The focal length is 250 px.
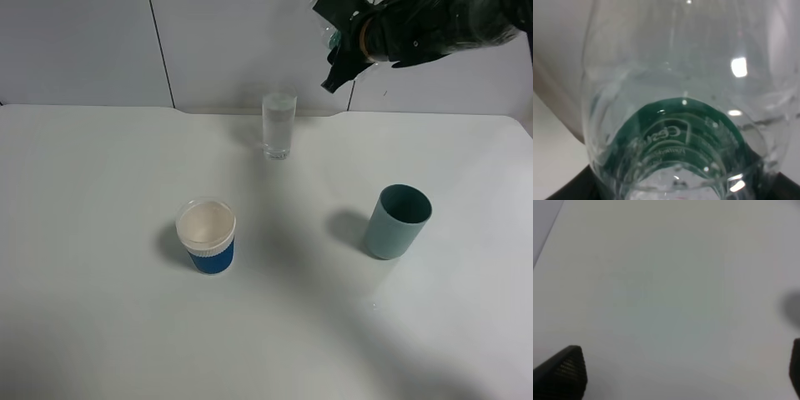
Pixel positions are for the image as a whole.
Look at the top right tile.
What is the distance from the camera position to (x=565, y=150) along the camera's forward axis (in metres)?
0.263

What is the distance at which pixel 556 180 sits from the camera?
0.806 ft

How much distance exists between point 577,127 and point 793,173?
251 mm

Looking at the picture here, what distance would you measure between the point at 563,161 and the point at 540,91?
7.8cm

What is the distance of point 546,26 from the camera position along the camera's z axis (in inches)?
9.91

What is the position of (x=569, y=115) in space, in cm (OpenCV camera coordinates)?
(-10.6, 1.6, 28.1)

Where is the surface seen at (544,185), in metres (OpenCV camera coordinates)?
(-0.114, 0.080, 0.239)

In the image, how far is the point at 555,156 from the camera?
0.253 m

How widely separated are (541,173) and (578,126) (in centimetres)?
6.1

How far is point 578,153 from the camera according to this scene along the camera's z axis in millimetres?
271

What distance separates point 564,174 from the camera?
253mm

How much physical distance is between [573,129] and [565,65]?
2.73 inches

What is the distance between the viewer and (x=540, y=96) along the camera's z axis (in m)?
0.268

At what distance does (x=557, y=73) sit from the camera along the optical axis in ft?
0.911
